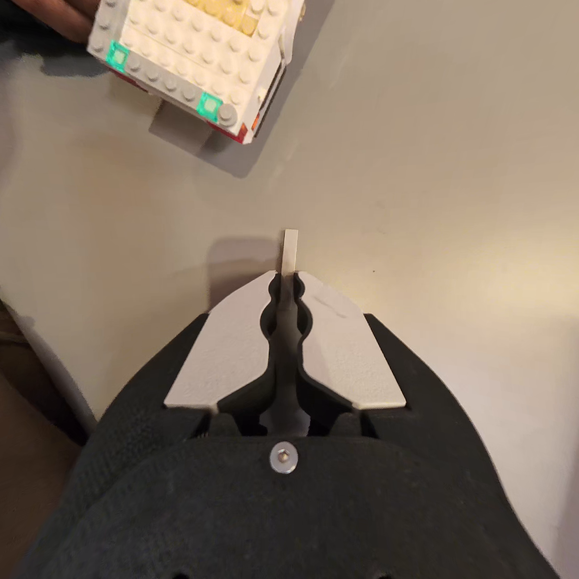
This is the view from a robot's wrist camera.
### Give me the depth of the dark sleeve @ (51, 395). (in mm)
Around 152 millimetres.

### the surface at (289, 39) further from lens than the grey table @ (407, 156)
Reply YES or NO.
NO.

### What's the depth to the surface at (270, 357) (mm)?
Around 77 millimetres.

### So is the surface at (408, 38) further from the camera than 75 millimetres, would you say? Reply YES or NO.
YES.

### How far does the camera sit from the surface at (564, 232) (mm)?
Somewhere near 141 millimetres.

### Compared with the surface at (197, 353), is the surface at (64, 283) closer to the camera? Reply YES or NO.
NO.

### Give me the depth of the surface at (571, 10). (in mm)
Somewhere near 142 millimetres.

